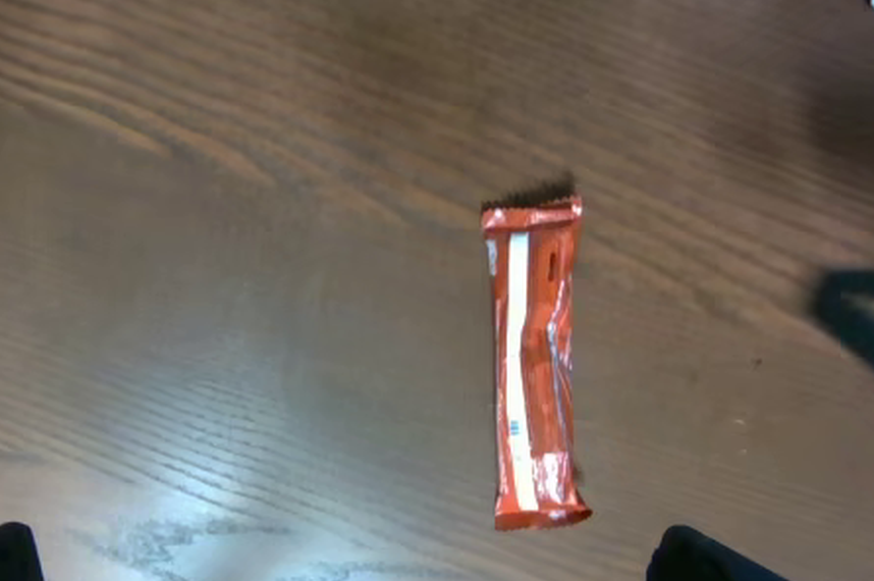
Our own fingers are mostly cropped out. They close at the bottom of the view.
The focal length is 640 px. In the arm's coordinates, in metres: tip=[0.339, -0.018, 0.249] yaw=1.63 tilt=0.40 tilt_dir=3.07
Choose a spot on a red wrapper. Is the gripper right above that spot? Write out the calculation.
Red wrapper: pixel (531, 234)
Going straight down, the gripper lands at: (316, 365)
Gap right in the picture ≈ 0.114 m
Gap up in the picture ≈ 0.072 m
Picture right, in the arm's axes = (cos(yaw), sin(yaw)) = (cos(1.63), sin(1.63)) = (-0.059, 0.998)
Picture up, in the arm's axes = (-sin(yaw), cos(yaw)) = (-0.998, -0.059)
Move = gap right * picture right + gap up * picture up = 0.114 * (-0.059, 0.998) + 0.072 * (-0.998, -0.059) = (-0.079, 0.110) m
Goal = tip + move = (0.339, -0.018) + (-0.079, 0.110) = (0.260, 0.092) m
Length of the move = sqrt((-0.079)^2 + 0.110^2) = 0.135 m
Lined up (within 0.02 m)? 0.135 >= 0.02, so no
